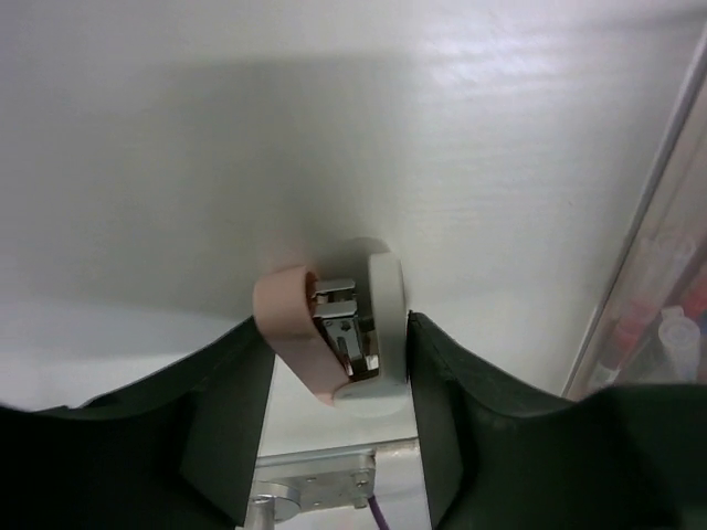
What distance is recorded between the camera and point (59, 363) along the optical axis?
0.158 m

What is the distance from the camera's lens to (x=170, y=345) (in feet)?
0.518

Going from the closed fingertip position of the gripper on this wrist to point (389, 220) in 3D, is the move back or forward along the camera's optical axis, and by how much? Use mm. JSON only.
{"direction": "back", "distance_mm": 25}

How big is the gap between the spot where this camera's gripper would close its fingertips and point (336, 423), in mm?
106

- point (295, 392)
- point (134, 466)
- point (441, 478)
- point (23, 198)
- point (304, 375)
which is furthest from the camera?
point (295, 392)

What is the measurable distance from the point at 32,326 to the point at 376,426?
0.170 metres

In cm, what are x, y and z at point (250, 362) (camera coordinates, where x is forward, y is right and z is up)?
(11.0, -2.7, -2.5)

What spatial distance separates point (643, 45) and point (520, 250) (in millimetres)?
65

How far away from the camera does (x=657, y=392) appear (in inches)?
1.33

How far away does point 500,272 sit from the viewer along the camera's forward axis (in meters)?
0.149

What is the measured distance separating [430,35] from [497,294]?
0.099 metres

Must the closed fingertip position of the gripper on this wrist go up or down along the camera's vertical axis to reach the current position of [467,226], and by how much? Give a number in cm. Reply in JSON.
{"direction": "up", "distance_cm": 3.0}

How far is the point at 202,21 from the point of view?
8.0cm

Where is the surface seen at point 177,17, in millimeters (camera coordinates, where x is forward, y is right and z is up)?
(79, -33, 46)

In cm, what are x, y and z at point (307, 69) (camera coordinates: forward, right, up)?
(8.9, -1.0, 4.1)

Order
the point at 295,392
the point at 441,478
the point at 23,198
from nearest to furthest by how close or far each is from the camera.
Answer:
the point at 441,478, the point at 23,198, the point at 295,392

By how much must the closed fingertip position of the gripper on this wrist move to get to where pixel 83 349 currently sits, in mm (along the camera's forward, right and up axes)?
(4, -91, -11)

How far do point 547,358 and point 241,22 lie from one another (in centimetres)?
18.9

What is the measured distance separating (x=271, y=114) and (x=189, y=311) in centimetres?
7.9

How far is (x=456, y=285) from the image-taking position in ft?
0.498

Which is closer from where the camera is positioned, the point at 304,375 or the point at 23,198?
the point at 23,198

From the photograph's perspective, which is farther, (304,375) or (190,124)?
(304,375)

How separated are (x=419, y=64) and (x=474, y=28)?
0.50 inches

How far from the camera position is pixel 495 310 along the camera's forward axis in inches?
6.59

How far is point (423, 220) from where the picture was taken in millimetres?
126

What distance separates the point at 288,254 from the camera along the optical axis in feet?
0.426
